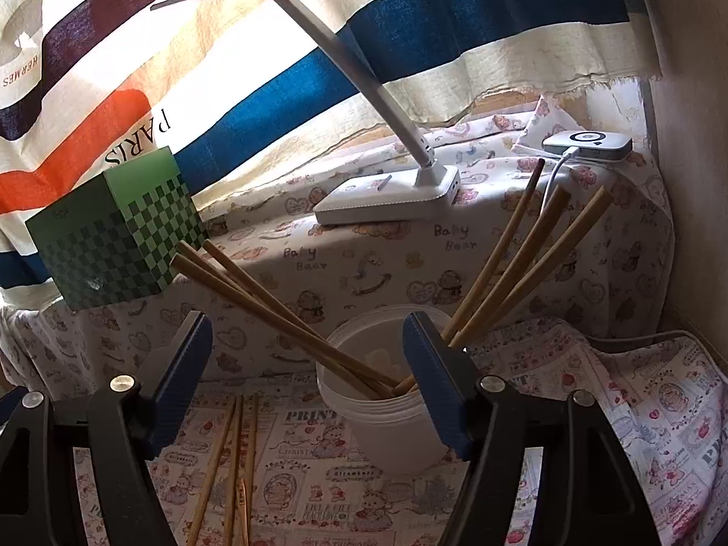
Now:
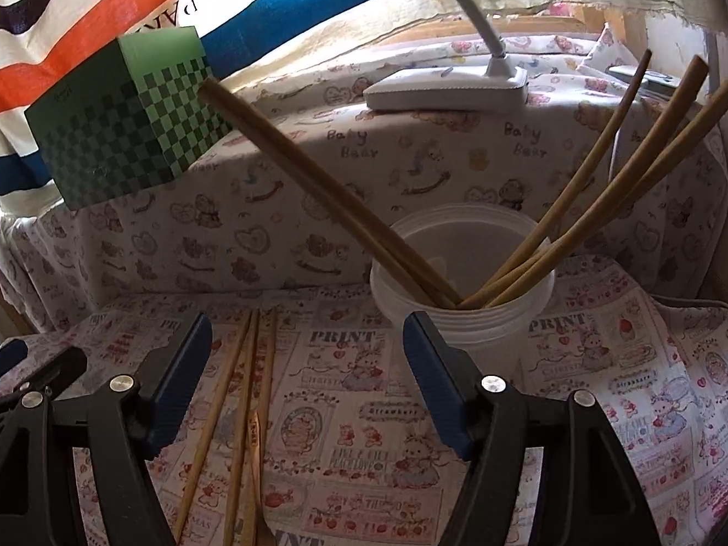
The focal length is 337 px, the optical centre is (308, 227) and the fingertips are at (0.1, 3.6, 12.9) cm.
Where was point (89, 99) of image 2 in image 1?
[83, 221]
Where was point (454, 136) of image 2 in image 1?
[390, 244]
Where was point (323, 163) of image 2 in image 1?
[283, 277]
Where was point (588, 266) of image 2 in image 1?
[534, 330]
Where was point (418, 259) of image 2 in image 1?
[353, 361]
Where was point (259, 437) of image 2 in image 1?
[246, 498]
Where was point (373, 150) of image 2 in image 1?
[322, 263]
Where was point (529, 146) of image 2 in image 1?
[459, 241]
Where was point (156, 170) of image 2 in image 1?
[146, 284]
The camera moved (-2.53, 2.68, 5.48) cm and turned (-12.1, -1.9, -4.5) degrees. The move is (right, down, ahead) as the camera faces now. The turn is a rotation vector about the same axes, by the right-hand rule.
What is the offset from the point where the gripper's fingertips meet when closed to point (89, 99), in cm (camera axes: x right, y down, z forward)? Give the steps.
Match in image 1: (83, 221)
Lens distortion: too large to triangulate
Depth by eye ≈ 23.3 cm
Right of the camera ≈ -19.1 cm
Down from the camera ≈ -11.2 cm
Offset = (right, down, depth) − fingertips = (-19.1, -11.2, 23.3) − (0.1, 3.6, 12.9) = (-19.2, -14.8, 10.4) cm
If I closed now, would that point be between the fingertips? no
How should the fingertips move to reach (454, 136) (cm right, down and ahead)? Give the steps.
Match in image 1: (390, 244)
Lens distortion: too large to triangulate
Depth by eye ≈ 22.1 cm
Right of the camera ≈ 10.5 cm
Down from the camera ≈ -6.6 cm
Offset = (right, down, depth) − fingertips = (10.5, -6.6, 22.1) − (0.1, 3.6, 12.9) = (10.4, -10.2, 9.2) cm
If I closed now, would that point be between the fingertips? no
